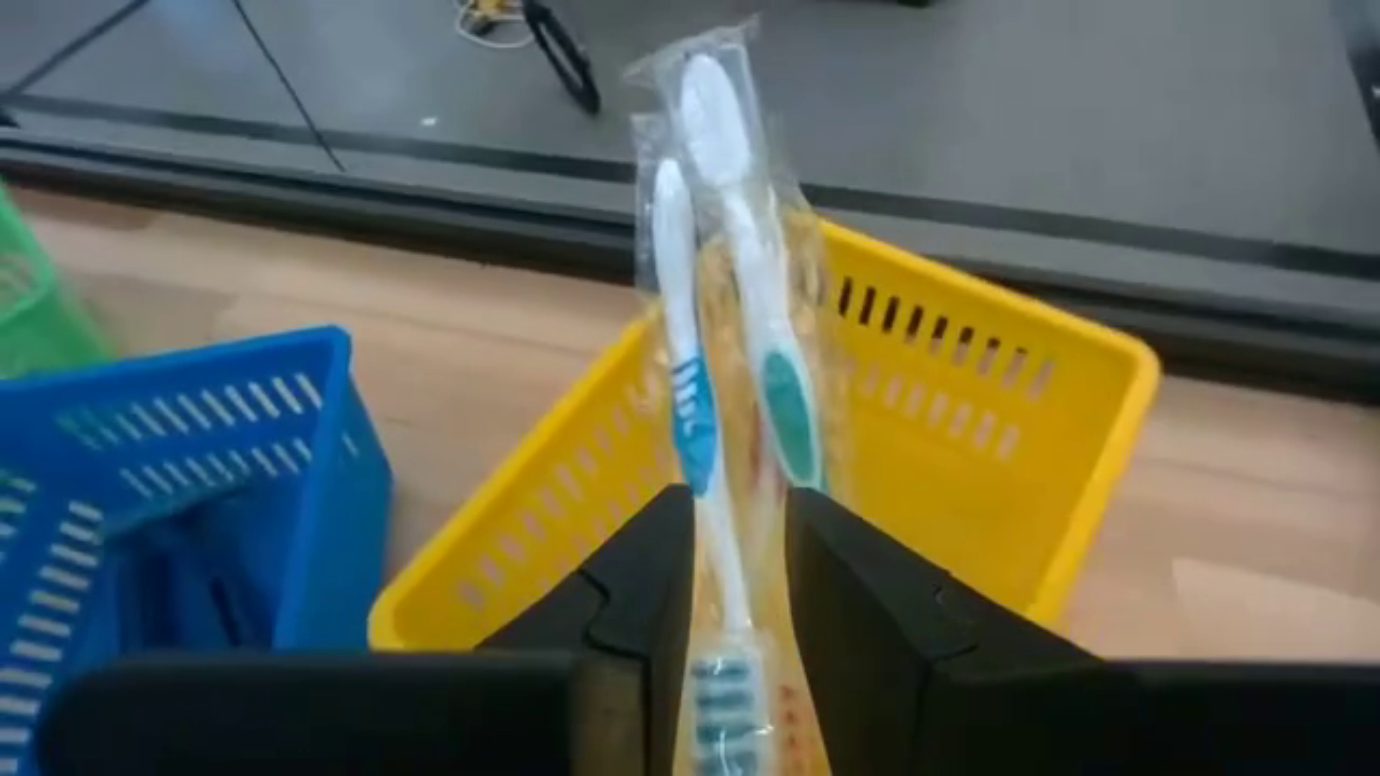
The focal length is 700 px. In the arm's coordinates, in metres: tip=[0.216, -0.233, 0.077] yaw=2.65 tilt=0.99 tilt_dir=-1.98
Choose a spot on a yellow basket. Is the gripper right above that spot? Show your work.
Yellow basket: at (1003, 389)
Going straight down, the gripper lands at: (754, 514)
Gap right in the picture ≈ 0.067 m
Gap up in the picture ≈ 0.061 m
Picture right, in the arm's axes = (cos(yaw), sin(yaw)) = (cos(2.65), sin(2.65)) = (-0.882, 0.472)
Picture up, in the arm's axes = (-sin(yaw), cos(yaw)) = (-0.472, -0.882)
Move = gap right * picture right + gap up * picture up = 0.067 * (-0.882, 0.472) + 0.061 * (-0.472, -0.882) = (-0.088, -0.022) m
Target = tip + move = (0.216, -0.233) + (-0.088, -0.022) = (0.128, -0.255) m
Length of the move = sqrt((-0.088)^2 + (-0.022)^2) = 0.091 m
Lined up (within 0.02 m)? 0.091 >= 0.02, so no
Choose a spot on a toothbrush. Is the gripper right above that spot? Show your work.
Toothbrush: at (725, 667)
Going straight down, the gripper lands at: (754, 514)
Gap right in the picture ≈ -0.006 m
Gap up in the picture ≈ -0.021 m
Picture right, in the arm's axes = (cos(yaw), sin(yaw)) = (cos(2.65), sin(2.65)) = (-0.882, 0.472)
Picture up, in the arm's axes = (-sin(yaw), cos(yaw)) = (-0.472, -0.882)
Move = gap right * picture right + gap up * picture up = -0.006 * (-0.882, 0.472) + (-0.021) * (-0.472, -0.882) = (0.015, 0.016) m
Target = tip + move = (0.216, -0.233) + (0.015, 0.016) = (0.231, -0.217) m
Length of the move = sqrt(0.015^2 + 0.016^2) = 0.022 m
Lined up (within 0.02 m)? 0.022 >= 0.02, so no
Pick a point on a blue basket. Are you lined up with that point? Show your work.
Blue basket: at (126, 432)
Going straight down, the gripper lands at: (754, 514)
Gap right in the picture ≈ -0.183 m
Gap up in the picture ≈ 0.061 m
Picture right, in the arm's axes = (cos(yaw), sin(yaw)) = (cos(2.65), sin(2.65)) = (-0.882, 0.472)
Picture up, in the arm's axes = (-sin(yaw), cos(yaw)) = (-0.472, -0.882)
Move = gap right * picture right + gap up * picture up = -0.183 * (-0.882, 0.472) + 0.061 * (-0.472, -0.882) = (0.133, -0.140) m
Target = tip + move = (0.216, -0.233) + (0.133, -0.140) = (0.349, -0.373) m
Length of the move = sqrt(0.133^2 + (-0.140)^2) = 0.193 m
Lined up (within 0.02 m)? 0.193 >= 0.02, so no
